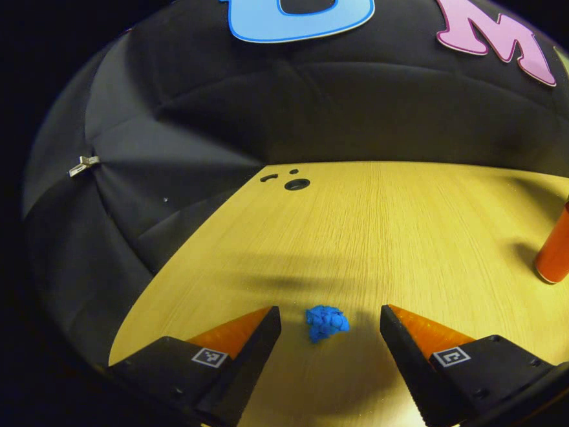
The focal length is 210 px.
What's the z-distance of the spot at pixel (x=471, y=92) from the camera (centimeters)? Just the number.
20.4
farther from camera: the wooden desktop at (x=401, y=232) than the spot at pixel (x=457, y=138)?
No.
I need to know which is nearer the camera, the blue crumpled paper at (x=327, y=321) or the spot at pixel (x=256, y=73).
blue crumpled paper at (x=327, y=321)
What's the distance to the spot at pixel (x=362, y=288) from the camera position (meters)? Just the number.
0.179
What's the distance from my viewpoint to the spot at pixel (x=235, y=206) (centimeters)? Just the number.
39.9
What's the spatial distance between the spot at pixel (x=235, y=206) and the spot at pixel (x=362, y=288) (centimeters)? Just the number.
29.6
